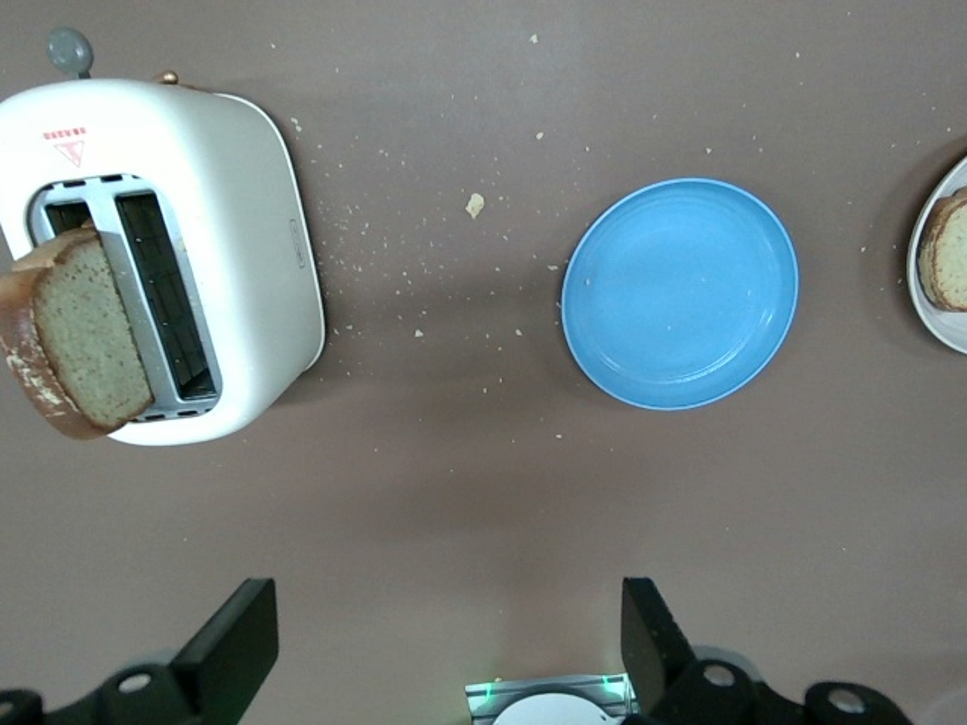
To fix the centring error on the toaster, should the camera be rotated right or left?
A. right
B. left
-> B
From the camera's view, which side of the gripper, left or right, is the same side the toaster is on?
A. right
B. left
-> B
